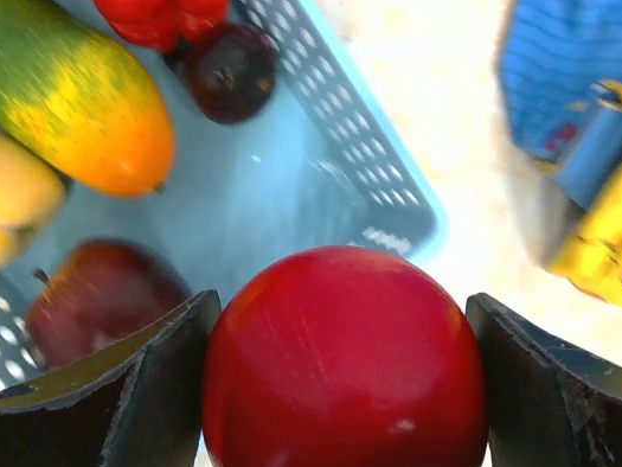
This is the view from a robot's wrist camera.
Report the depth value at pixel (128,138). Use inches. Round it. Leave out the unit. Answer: 8
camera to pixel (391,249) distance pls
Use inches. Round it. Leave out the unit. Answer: 9
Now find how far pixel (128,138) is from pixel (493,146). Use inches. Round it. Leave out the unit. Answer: 9
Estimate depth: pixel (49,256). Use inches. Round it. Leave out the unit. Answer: 10
